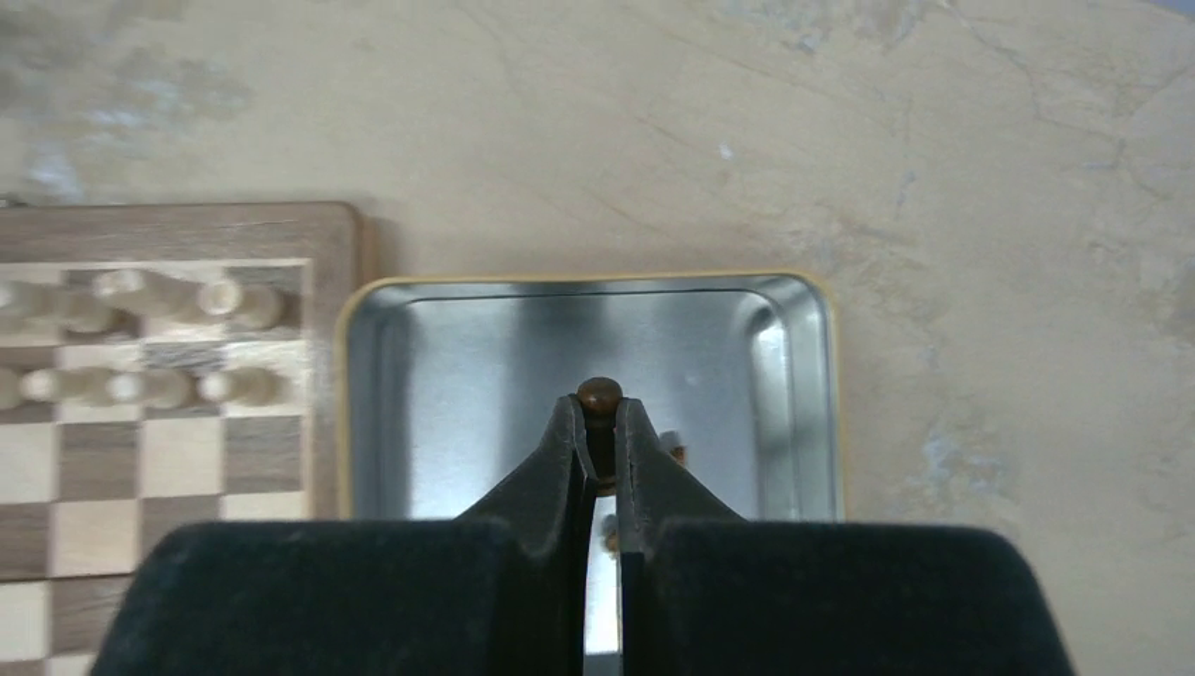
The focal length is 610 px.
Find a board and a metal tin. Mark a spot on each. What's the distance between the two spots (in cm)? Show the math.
Board: pixel (117, 472), depth ≈ 23.2 cm
Metal tin: pixel (467, 351), depth ≈ 26.7 cm
Gap in the image plane ≈ 13.5 cm
Depth gap = 26.7 - 23.2 = 3.5 cm
Straight-line distance = √(gap in the image plane² + depth gap²) = √(13.5² + 3.5²) = 13.9 cm
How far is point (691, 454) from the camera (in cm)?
27.1
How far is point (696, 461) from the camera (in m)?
0.271
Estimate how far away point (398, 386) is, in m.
0.263
